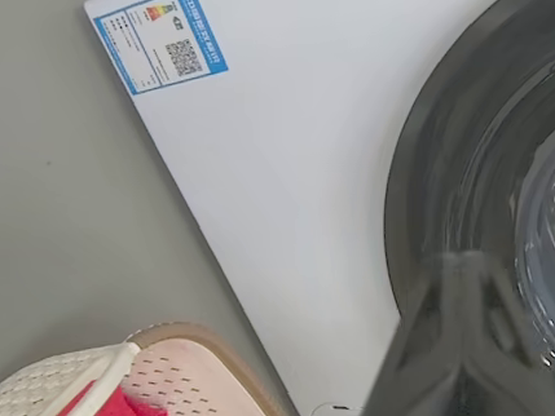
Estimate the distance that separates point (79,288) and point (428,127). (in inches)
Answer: 12 in.
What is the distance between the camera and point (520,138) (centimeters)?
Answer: 44 cm.
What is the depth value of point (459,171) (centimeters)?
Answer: 47 cm.
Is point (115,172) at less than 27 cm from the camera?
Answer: No.
